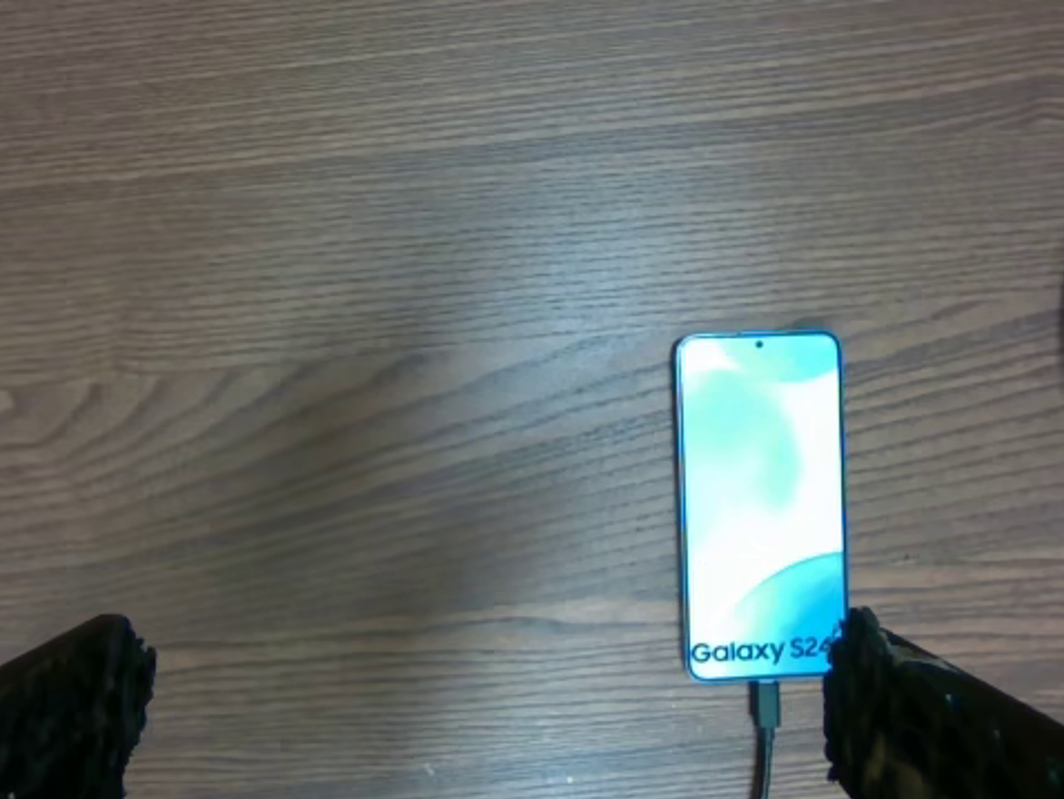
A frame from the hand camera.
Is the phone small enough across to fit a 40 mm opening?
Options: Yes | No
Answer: No
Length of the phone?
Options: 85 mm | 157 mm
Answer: 157 mm
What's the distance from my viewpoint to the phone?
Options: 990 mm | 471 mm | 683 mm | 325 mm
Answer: 325 mm
